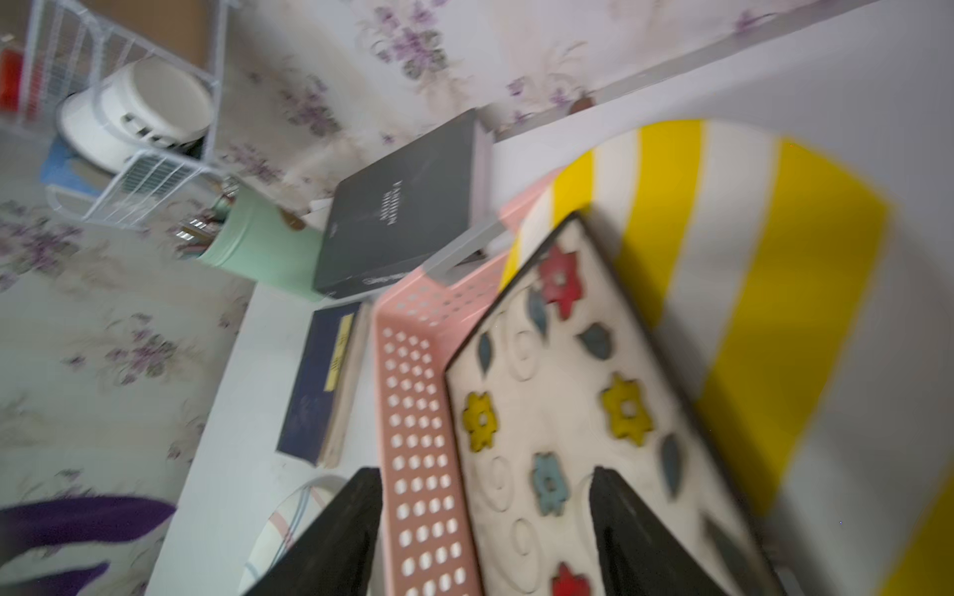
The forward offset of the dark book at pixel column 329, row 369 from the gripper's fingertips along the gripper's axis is 28.7 cm.
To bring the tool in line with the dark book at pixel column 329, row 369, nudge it left.
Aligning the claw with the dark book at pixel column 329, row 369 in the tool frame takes 20.0 cm to the left and 18.6 cm down.
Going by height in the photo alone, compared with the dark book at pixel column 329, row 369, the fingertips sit lower.
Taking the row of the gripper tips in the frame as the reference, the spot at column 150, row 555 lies below it.
